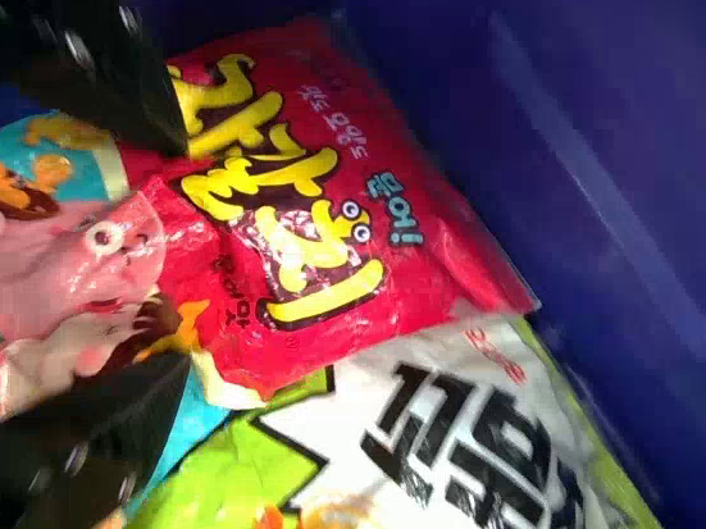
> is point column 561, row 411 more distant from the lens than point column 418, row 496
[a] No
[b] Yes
b
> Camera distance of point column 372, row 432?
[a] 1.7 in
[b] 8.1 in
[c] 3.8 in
b
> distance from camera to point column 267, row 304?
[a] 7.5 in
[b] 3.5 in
a
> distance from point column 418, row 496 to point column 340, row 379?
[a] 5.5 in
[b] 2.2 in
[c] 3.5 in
b
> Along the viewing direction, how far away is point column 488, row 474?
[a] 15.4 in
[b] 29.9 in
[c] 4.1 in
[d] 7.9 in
d
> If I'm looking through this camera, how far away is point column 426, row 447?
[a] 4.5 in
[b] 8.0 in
b
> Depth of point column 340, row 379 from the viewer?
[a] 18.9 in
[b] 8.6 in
b
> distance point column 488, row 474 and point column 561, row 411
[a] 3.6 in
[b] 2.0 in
b
